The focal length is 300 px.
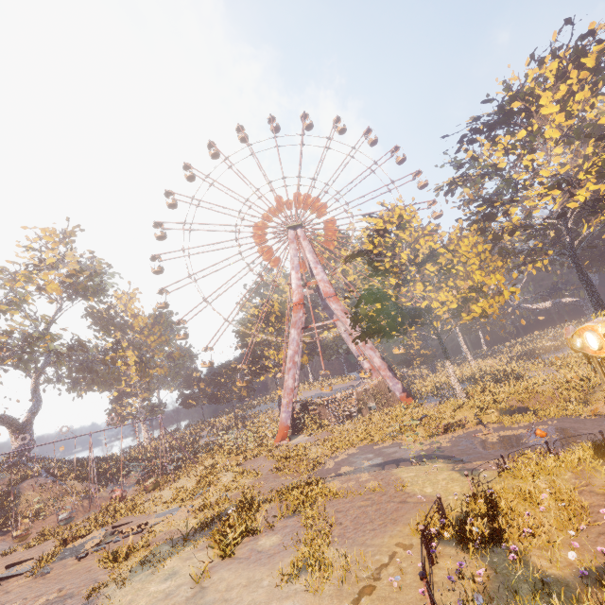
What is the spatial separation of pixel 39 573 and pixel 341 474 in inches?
630

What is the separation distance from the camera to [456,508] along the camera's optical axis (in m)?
10.4

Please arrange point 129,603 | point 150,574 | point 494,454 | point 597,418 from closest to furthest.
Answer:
1. point 129,603
2. point 150,574
3. point 494,454
4. point 597,418

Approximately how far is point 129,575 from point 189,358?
56.8 metres

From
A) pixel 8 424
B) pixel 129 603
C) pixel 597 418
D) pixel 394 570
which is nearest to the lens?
pixel 394 570

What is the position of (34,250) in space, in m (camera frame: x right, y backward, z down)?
(-37.32, -42.12, -7.31)

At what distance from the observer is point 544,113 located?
29109 millimetres

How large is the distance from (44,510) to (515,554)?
117 ft

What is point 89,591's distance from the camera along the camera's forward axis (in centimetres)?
1130

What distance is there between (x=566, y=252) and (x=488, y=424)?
22.3 metres

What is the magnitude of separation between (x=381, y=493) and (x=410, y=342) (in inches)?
1821

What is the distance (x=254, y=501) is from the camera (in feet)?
51.0

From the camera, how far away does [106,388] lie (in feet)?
183

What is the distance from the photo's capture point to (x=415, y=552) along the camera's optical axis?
8.88 meters

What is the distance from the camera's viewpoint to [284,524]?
1288 cm

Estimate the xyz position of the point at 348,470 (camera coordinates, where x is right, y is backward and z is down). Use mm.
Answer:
(2965, -19562, 10851)

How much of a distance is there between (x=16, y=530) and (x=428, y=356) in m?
55.3

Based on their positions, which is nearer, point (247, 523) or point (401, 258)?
point (247, 523)

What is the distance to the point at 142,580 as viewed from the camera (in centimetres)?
1105

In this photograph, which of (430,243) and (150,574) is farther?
(430,243)

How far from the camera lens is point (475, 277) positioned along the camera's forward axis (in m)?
23.2

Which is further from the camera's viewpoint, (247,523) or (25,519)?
(25,519)

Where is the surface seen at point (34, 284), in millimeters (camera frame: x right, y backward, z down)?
(-32143, -36281, -2211)
